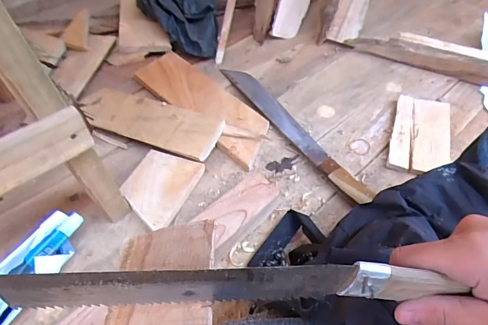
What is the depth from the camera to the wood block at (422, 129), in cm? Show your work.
Edges: (417, 98), (417, 173)
True size across the view ≈ 13.1 cm
Size in pixels = 173 - 98 = 75 px
Focal length ≈ 390 px
Distance from the camera = focal length × true size / size in pixels = 390 × 13.1 / 75 = 68.1 cm
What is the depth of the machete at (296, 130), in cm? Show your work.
Edges: (229, 70), (367, 202)
True size across the view ≈ 32.7 cm
Size in pixels = √((367 - 229)² + (202 - 70)²) = 191 px
Distance from the camera = focal length × true size / size in pixels = 390 × 32.7 / 191 = 66.8 cm
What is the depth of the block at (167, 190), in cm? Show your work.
Edges: (199, 162), (151, 230)
True size across the view ≈ 12.3 cm
Size in pixels = √((199 - 151)² + (230 - 162)²) = 83 px
Distance from the camera = focal length × true size / size in pixels = 390 × 12.3 / 83 = 57.8 cm
